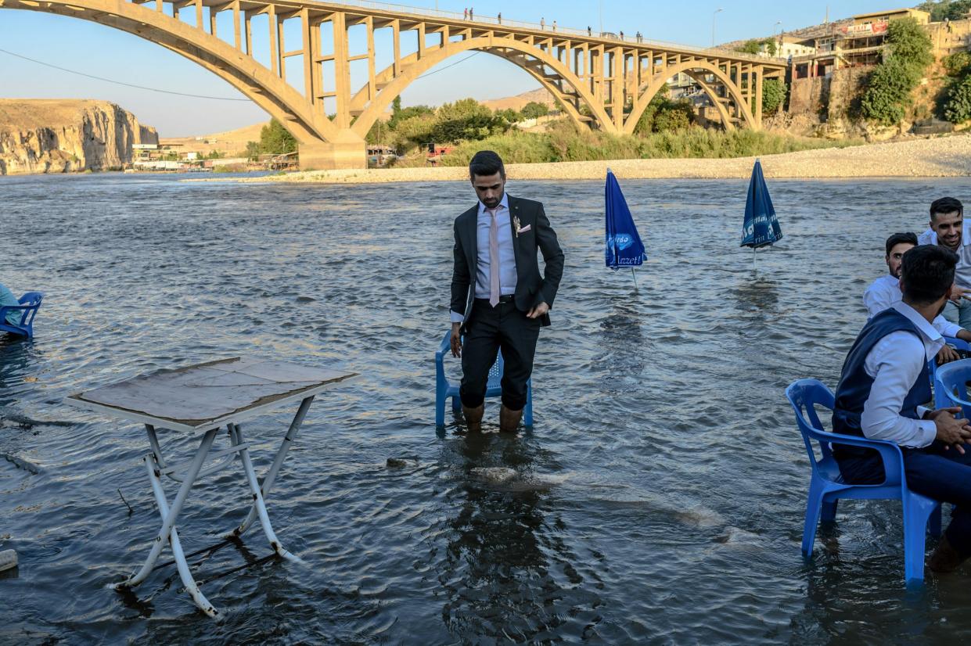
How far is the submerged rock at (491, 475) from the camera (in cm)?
484.4
